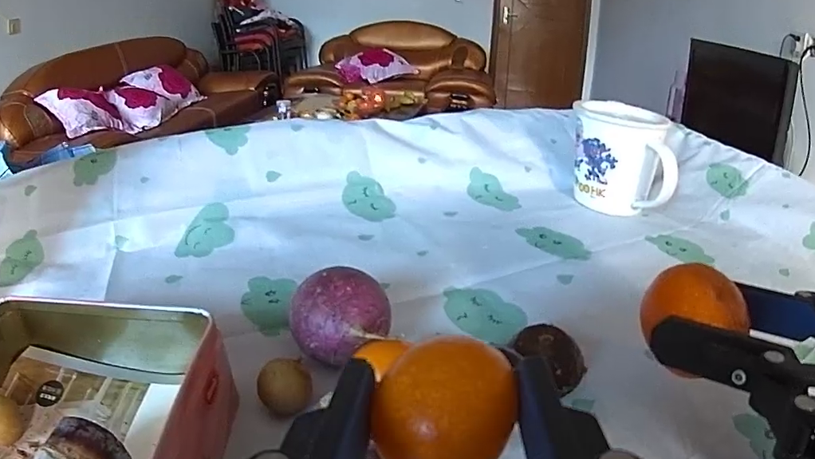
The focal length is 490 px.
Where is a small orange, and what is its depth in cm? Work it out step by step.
Position in the image: (442, 409)
Edge pixels: (380, 382), (507, 438)
Size in pixels = sqrt((507 - 380)^2 + (438 - 382)^2) = 139 px
Physical size: about 3.2 cm
Depth = focal length * physical size / size in pixels = 490 * 3.2 / 139 = 11.3 cm
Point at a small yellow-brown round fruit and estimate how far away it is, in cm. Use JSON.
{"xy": [283, 385], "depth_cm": 20.3}
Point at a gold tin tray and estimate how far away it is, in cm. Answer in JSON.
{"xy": [115, 330], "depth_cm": 20.4}
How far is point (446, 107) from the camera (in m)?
3.25
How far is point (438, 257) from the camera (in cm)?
35.6
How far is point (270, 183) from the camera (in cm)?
41.3
